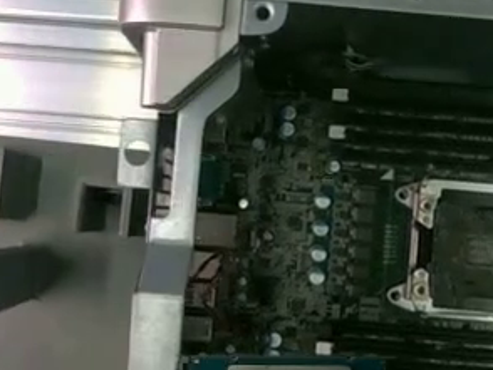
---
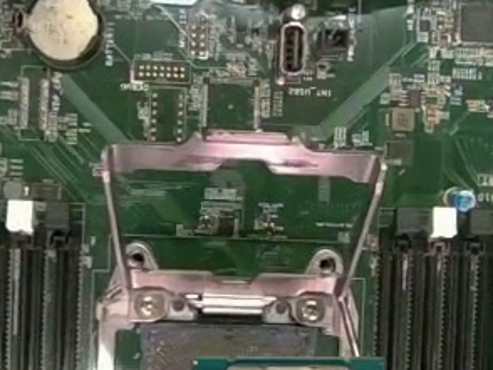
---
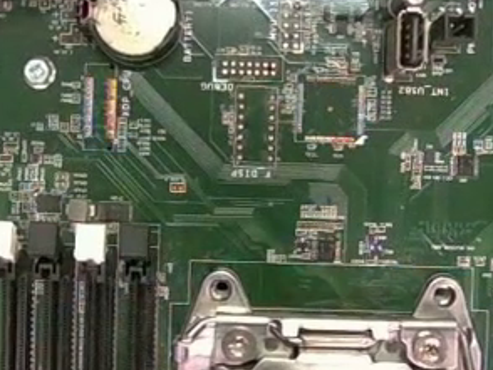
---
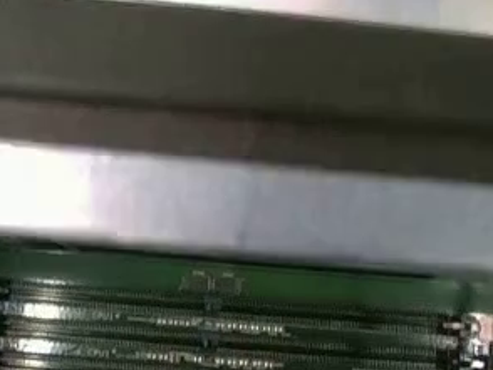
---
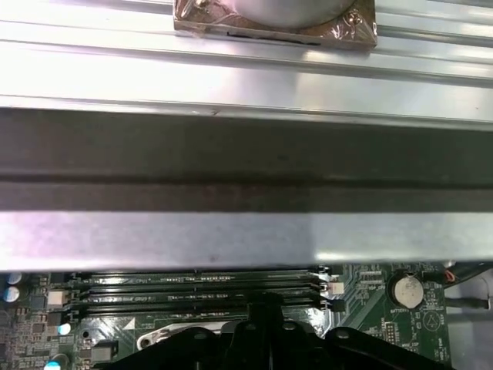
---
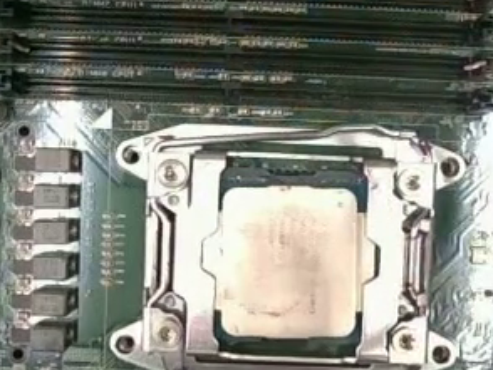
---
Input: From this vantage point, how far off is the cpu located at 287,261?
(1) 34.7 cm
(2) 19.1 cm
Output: 2
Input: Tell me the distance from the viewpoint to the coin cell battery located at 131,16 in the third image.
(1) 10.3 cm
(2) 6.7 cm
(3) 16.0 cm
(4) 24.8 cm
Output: 3
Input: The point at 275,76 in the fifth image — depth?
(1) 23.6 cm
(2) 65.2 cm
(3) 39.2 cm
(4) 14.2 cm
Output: 1
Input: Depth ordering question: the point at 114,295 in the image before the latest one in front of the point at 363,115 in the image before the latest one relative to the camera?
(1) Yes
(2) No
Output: 1
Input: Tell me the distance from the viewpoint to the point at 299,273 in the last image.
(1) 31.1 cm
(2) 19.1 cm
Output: 2
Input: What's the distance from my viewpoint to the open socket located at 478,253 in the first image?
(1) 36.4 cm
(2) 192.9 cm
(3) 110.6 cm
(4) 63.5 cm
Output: 1
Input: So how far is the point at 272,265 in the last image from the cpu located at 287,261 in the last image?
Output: 0.4 cm
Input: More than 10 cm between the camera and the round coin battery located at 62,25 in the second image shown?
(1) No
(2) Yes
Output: 2
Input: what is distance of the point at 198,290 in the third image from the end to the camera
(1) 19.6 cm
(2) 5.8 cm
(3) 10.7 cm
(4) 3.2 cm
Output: 1
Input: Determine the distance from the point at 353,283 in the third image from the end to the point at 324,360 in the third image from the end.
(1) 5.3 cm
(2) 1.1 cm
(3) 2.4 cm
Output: 3
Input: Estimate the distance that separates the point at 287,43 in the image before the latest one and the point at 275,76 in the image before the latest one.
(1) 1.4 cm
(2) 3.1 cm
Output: 2
